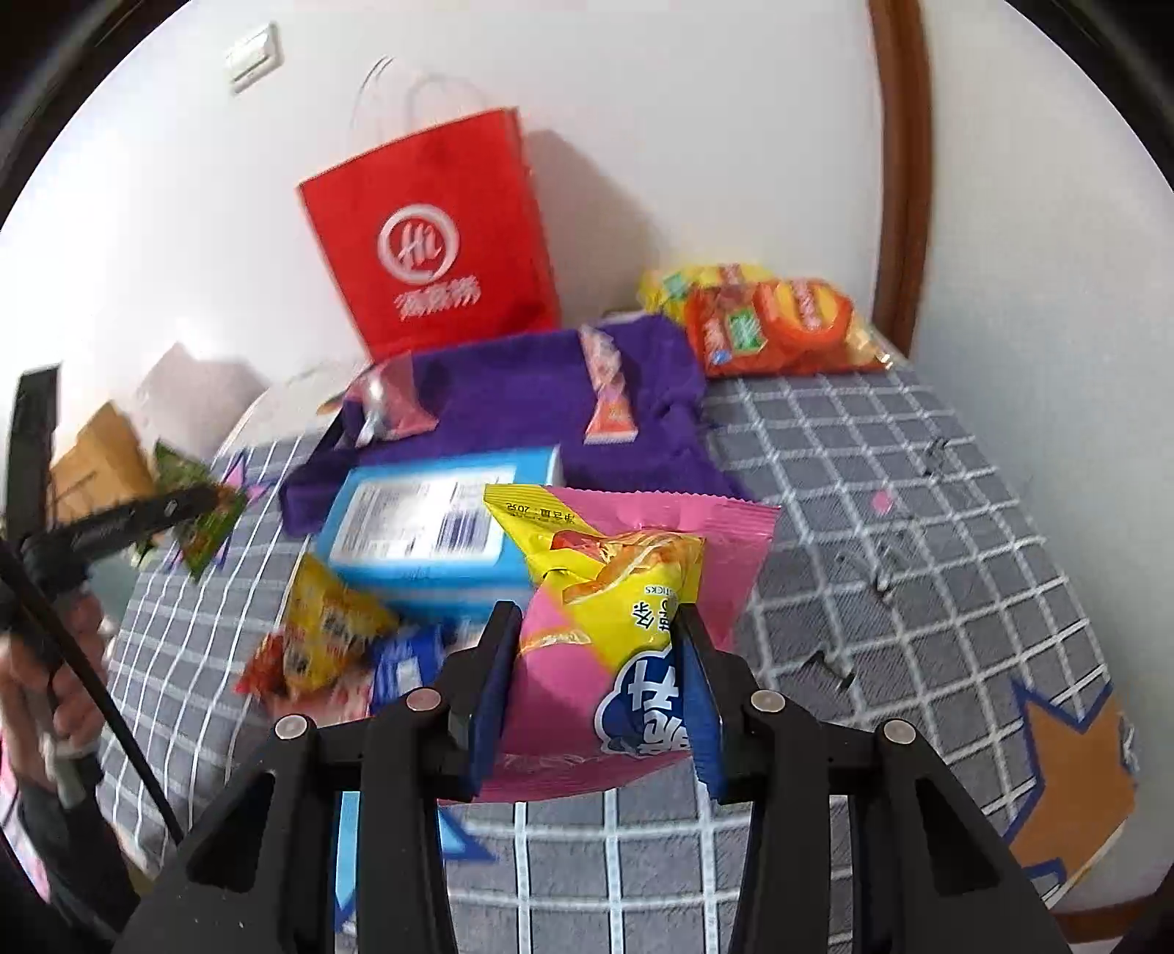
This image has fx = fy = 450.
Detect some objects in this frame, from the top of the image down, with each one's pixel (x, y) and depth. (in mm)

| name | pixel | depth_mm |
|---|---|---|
| red paper bag | [433, 238] | 371 |
| yellow snack bag | [666, 293] | 437 |
| orange snack bag | [792, 326] | 366 |
| purple cloth | [536, 390] | 416 |
| pink snack packet | [386, 391] | 378 |
| pink snack packet | [612, 421] | 354 |
| blue cardboard box | [420, 537] | 236 |
| yellow snack bag | [618, 595] | 101 |
| yellow snack bag | [328, 625] | 223 |
| blue snack packet | [407, 661] | 218 |
| pink snack packet | [348, 698] | 219 |
| pink snack packet | [574, 723] | 90 |

